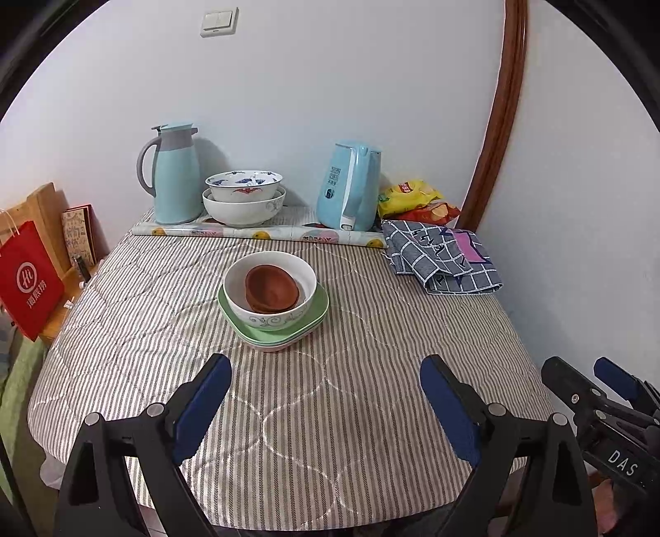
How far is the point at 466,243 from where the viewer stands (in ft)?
1.760

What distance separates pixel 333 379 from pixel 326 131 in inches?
22.52

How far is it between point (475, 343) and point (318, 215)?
445 mm

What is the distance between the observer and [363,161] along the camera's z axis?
1.453 ft

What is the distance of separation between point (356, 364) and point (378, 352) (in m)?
0.039

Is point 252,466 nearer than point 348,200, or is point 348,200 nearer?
point 252,466

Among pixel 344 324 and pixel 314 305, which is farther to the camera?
pixel 344 324

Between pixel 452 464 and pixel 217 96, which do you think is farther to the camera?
pixel 217 96

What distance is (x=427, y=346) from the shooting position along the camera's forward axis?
1.224 ft

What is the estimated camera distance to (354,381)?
0.310 meters

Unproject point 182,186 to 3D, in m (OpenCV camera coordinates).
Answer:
(-0.329, -0.230, 0.481)

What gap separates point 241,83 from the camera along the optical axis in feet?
1.463

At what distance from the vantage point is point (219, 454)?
214 millimetres

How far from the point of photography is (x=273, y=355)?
1.068 feet

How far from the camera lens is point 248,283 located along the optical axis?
309 mm

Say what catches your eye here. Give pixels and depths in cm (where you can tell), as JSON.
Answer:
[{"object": "red bag", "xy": [29, 281]}, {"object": "white patterned bowl", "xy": [268, 321], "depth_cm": 28.9}, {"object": "blue thermos jug", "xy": [175, 174], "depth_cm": 45.5}, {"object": "blue kettle", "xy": [349, 188]}, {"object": "folded checked cloth", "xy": [441, 256], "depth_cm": 51.2}]

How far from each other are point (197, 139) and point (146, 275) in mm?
383

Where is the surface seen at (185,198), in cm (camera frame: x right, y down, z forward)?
(-32.9, -20.8, 50.2)
